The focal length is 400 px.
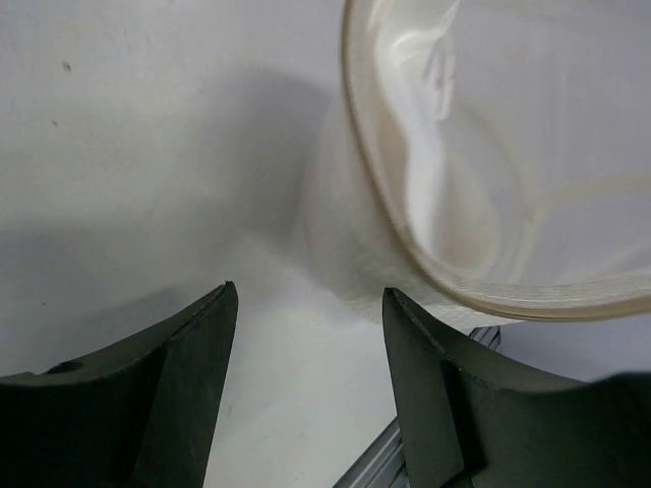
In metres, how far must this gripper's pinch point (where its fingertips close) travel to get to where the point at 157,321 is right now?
0.08

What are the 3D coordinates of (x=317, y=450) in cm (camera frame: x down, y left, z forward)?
(14.8, 0.4, 28.6)

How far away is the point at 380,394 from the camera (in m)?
0.36

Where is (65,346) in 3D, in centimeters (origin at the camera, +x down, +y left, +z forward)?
(3.8, 9.9, 15.1)

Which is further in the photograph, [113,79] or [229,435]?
[229,435]

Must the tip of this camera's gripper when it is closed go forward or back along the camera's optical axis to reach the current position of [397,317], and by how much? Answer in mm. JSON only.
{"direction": "back", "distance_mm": 26}

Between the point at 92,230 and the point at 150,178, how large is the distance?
33 millimetres

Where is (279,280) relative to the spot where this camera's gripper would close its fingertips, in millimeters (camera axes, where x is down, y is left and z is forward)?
(3, 22, 100)

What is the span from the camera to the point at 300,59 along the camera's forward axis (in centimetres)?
26.1

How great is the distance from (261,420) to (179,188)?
0.14 m

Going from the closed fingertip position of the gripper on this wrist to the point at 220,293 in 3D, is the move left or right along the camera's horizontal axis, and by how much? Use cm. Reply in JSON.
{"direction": "left", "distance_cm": 2.9}

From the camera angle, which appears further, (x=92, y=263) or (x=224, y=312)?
(x=92, y=263)

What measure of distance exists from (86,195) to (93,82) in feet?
0.15

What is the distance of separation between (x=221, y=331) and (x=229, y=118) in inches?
5.09

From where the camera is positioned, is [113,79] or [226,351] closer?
[226,351]

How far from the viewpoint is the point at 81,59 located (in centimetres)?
15.1

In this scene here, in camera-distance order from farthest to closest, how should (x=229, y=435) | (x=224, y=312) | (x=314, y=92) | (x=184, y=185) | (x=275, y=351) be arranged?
(x=314, y=92) → (x=275, y=351) → (x=229, y=435) → (x=184, y=185) → (x=224, y=312)

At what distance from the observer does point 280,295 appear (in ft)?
0.82

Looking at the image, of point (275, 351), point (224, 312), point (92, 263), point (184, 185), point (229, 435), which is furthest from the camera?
point (275, 351)

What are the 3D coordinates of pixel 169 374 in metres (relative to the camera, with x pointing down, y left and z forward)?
(0.028, 0.034, 0.088)

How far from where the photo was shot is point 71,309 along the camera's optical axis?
0.15 m

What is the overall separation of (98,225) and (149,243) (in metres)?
0.02

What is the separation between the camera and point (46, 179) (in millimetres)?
142

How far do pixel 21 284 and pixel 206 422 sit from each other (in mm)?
86

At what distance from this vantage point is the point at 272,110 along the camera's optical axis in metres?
0.24

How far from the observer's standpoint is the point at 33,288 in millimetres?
142

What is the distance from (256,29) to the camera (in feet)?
0.75
